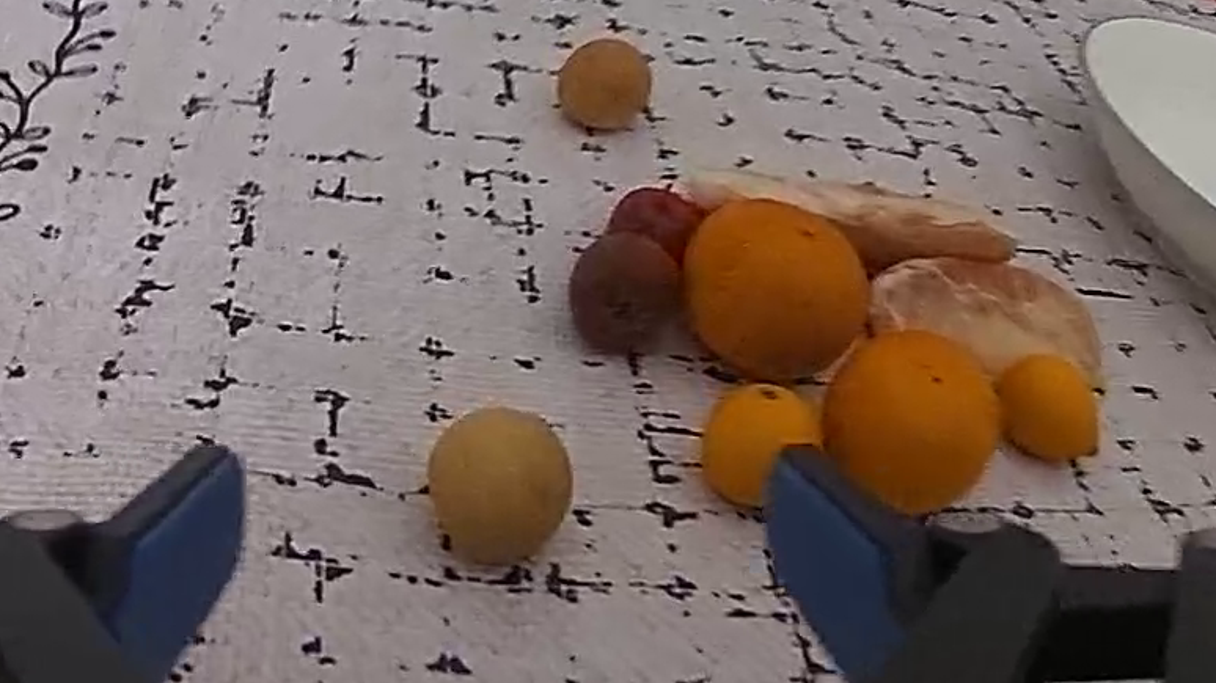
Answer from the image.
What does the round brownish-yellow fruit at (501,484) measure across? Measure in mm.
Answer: The round brownish-yellow fruit at (501,484): about 25 mm.
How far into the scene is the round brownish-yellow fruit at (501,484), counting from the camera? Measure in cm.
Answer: Somewhere near 20.0 cm.
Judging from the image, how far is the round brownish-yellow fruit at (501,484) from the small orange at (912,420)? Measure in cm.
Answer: That's roughly 8.4 cm.
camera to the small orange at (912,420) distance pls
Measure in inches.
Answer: Somewhere near 8.7 in.
